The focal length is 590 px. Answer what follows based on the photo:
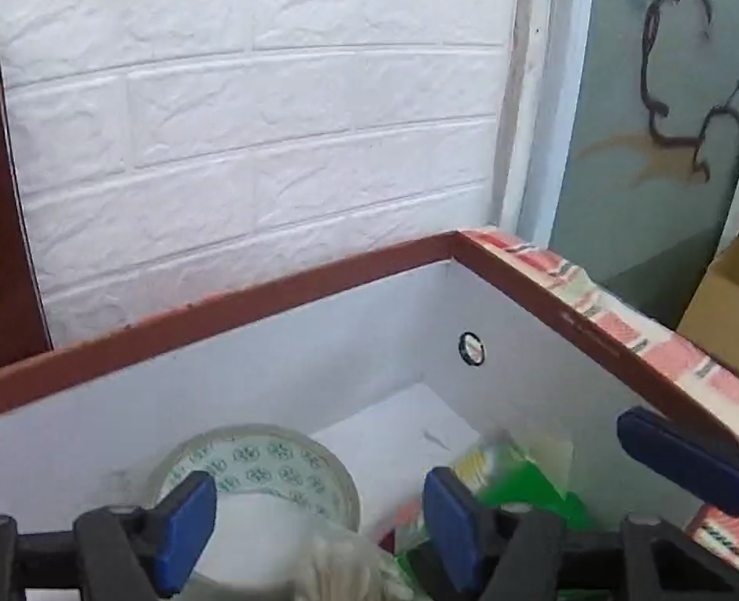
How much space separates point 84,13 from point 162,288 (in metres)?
0.218

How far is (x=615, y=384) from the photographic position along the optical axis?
0.797ft

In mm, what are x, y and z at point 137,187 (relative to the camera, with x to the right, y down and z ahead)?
(-162, -82, 387)

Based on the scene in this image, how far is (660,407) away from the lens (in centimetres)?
22.6

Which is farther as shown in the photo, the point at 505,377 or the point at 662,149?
the point at 662,149

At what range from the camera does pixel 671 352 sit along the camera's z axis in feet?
1.355

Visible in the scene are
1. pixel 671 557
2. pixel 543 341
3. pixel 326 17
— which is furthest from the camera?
pixel 326 17

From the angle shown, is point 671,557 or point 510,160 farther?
point 510,160

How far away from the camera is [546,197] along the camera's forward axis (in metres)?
0.650

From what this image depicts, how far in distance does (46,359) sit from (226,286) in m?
0.290

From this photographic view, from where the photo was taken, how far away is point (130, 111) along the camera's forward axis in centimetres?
35.8

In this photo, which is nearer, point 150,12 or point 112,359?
point 112,359

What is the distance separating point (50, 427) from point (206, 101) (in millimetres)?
271

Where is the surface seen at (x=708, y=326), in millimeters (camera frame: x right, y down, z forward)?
(648, 36, 984)

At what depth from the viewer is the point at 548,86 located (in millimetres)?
585

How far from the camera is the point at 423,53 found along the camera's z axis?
0.496 metres

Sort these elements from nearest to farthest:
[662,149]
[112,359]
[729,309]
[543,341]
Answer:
[112,359], [543,341], [662,149], [729,309]

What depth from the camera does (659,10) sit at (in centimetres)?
67.5

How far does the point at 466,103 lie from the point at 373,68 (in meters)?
0.129

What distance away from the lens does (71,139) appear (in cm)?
33.9

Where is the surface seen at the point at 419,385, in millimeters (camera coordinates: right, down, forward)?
(30, 51, 351)

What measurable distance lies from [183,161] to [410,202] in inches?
9.61

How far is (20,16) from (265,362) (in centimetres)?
25.9
